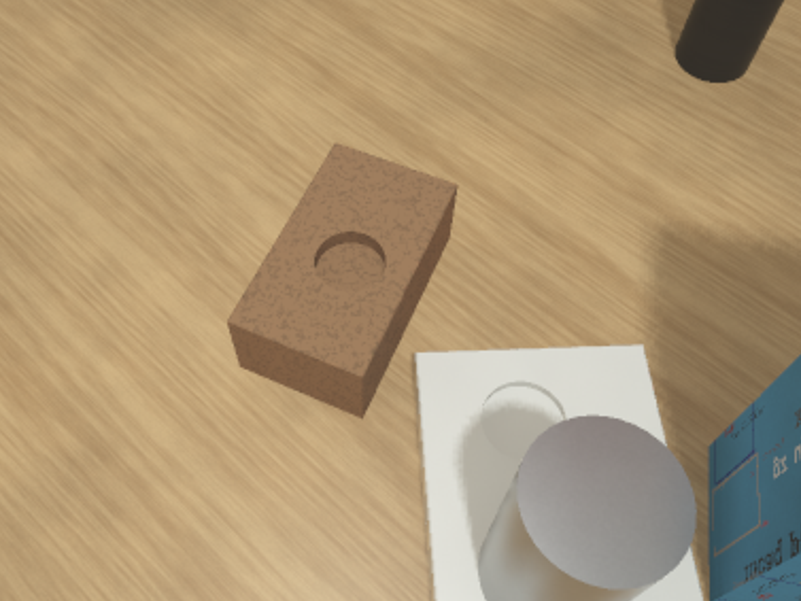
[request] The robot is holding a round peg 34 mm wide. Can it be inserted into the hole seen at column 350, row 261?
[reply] nope
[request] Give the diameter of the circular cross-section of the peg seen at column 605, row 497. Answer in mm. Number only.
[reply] 33
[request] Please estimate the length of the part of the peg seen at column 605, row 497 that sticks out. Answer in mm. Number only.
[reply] 62
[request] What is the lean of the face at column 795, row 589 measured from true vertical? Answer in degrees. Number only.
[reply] 0
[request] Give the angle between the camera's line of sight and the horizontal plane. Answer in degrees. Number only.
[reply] 60
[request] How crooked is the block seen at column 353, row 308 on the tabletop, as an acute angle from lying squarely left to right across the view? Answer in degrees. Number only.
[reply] 67
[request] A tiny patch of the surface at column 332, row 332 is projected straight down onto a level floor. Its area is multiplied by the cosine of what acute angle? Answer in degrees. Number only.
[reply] 0
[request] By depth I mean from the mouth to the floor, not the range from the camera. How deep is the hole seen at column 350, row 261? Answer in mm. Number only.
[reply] 6
